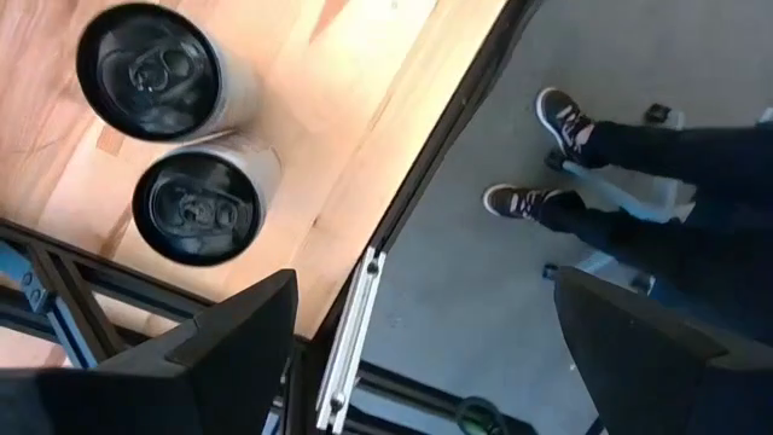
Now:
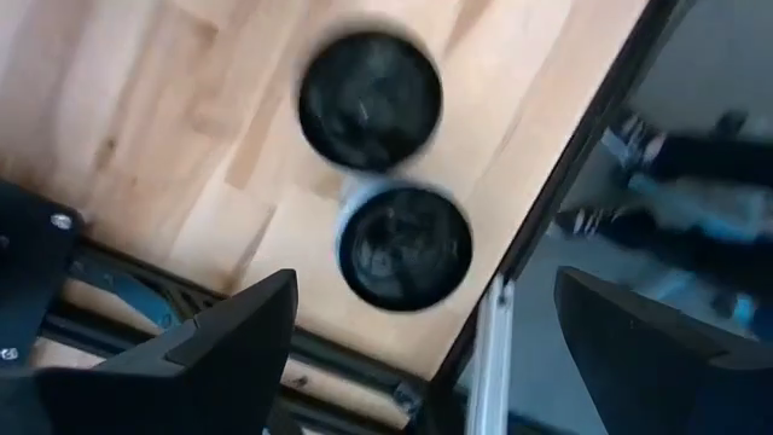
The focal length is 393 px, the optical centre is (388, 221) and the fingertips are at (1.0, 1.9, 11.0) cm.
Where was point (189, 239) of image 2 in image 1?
[61, 202]
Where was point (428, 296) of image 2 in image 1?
[226, 254]
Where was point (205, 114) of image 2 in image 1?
[72, 79]
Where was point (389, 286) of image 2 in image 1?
[188, 244]
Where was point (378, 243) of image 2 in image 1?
[172, 205]
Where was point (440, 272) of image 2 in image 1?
[236, 233]
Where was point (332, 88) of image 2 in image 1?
[113, 59]
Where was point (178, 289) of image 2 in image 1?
[46, 249]
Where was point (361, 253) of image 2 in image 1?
[159, 214]
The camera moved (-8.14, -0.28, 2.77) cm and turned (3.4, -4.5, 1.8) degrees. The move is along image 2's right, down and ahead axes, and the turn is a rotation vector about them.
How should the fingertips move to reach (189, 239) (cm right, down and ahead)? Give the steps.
Same point in image 1: (61, 202)
Lens distortion: small
With the camera's turn undone = (61, 202) rotated by (-3.4, 4.5, -1.8) degrees = (110, 235)
Parallax in x = 110 − 189 = -79 px
Pixels from centre = 110 − 388 = -278 px
Depth = (focal length × move right − pixels from centre × move ahead) ÷ parallax = (393 × (-8.14) − (-278) × 2.77) ÷ (-79) = (-3199.02 − (-770.06)) ÷ (-79) = -2428.96 ÷ (-79) = 30.7 cm
Right of the camera ≈ -15.7 cm
Down from the camera ≈ 1.5 cm
From the fingertips = (right, down, depth) − fingertips = (-15.7, 1.5, 30.7) − (1.0, 1.9, 11.0) = (-16.7, -0.4, 19.7) cm
Between the fingers? no
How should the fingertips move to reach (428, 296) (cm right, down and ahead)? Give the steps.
Same point in image 1: (226, 254)
Lens distortion: small
With the camera's turn undone = (226, 254) rotated by (-3.4, 4.5, -1.8) degrees = (261, 281)
Parallax in x = 261 − 428 = -167 px
Pixels from centre = 261 − 388 = -127 px
Depth = (focal length × move right − pixels from centre × move ahead) ÷ parallax = (393 × (-8.14) − (-127) × 2.77) ÷ (-167) = (-3199.02 − (-351.79)) ÷ (-167) = -2847.23 ÷ (-167) = 17.0 cm
Right of the camera = (x − centre x) × depth ÷ focal length = (428 − 388) × 17.0 ÷ 393 = 1.7 cm
Down from the camera = (y − centre y) × depth ÷ focal length = (296 − 221) × 17.0 ÷ 393 = 3.2 cm
From the fingertips = (right, down, depth) − fingertips = (1.7, 3.2, 17.0) − (1.0, 1.9, 11.0) = (0.7, 1.3, 6.0) cm
Between the fingers? no
